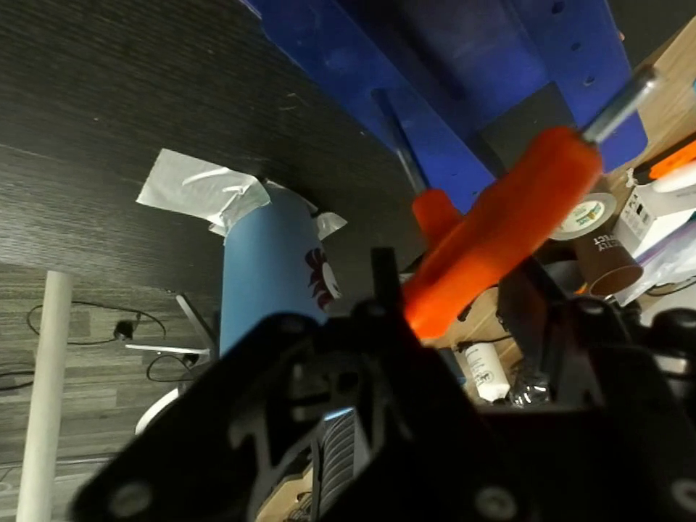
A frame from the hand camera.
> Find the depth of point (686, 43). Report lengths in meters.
0.646 meters
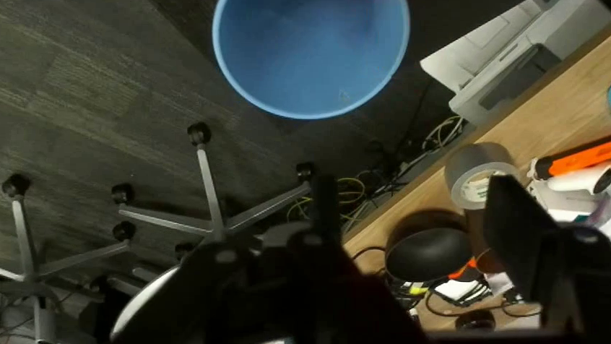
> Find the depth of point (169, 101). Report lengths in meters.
1.587 meters
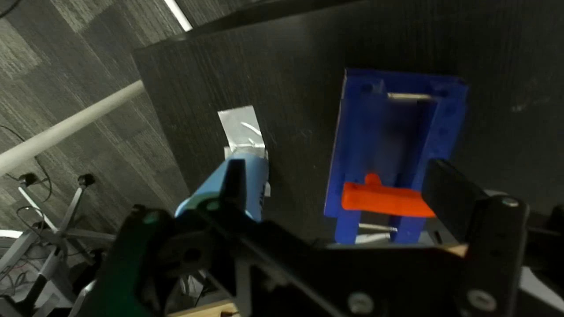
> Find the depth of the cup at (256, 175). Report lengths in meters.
0.365 meters
